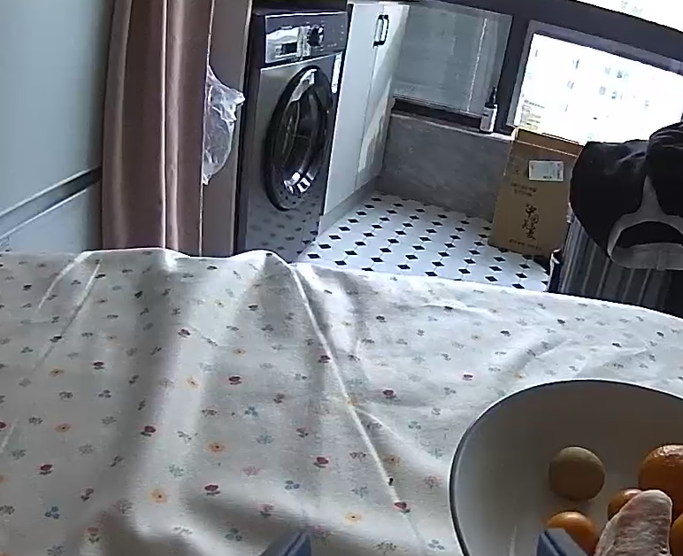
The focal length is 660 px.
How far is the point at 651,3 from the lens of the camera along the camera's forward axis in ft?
7.503

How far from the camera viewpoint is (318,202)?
2175 mm

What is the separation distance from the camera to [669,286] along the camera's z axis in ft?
3.664

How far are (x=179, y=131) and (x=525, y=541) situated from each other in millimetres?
1136

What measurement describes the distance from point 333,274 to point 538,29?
238.7 centimetres

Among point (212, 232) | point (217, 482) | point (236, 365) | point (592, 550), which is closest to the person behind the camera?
point (592, 550)

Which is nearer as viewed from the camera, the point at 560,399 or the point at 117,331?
the point at 560,399

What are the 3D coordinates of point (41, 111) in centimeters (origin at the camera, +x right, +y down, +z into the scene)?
(-47.9, -27.6, 95.1)

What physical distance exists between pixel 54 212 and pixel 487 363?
0.875 meters

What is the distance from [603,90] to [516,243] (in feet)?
2.610

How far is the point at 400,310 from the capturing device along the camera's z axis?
456 millimetres

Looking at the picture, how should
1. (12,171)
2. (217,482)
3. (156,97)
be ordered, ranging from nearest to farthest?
(217,482) < (12,171) < (156,97)

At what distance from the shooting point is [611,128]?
2559 mm

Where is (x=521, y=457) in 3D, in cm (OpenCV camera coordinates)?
(8.5, 8.4, 29.6)

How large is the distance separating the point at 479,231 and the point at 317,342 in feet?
7.425

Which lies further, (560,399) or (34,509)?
(560,399)

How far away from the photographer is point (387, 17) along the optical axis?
2.353m

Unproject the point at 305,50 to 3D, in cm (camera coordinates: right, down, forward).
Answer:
(-11.1, -63.8, 176.4)

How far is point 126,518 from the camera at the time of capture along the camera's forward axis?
0.254 meters

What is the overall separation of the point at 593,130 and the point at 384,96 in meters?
0.877

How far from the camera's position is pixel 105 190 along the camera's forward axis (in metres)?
1.152

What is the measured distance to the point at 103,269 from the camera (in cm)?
46.8

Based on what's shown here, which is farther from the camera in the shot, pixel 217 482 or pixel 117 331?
pixel 117 331
